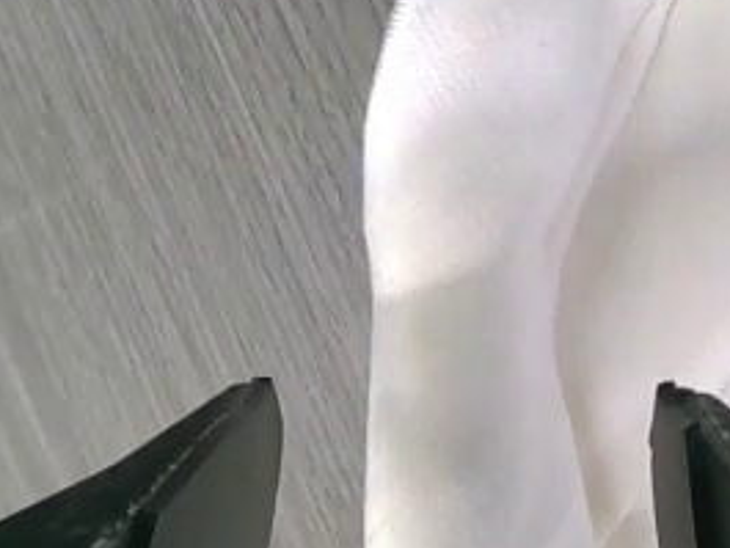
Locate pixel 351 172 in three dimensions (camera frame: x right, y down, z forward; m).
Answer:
(-0.002, -0.019, 0.208)

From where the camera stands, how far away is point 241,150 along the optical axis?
0.217 m

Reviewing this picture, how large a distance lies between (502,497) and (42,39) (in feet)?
0.438

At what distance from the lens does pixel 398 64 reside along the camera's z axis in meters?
0.178

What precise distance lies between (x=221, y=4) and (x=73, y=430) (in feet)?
0.320

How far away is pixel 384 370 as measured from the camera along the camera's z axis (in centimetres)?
18.5

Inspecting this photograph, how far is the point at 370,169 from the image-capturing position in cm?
18.4

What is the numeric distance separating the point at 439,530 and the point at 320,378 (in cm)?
4.7

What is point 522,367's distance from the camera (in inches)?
7.16

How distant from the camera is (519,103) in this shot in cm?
17.7

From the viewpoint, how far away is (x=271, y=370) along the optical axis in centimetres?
22.1

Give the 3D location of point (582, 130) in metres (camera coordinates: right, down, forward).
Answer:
(0.038, -0.025, 0.183)

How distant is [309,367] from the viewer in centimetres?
21.8

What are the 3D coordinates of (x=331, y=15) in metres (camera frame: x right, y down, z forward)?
(-0.006, -0.049, 0.205)

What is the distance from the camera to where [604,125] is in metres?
0.185

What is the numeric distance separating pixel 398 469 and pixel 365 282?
0.042 m

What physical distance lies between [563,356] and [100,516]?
0.382 ft
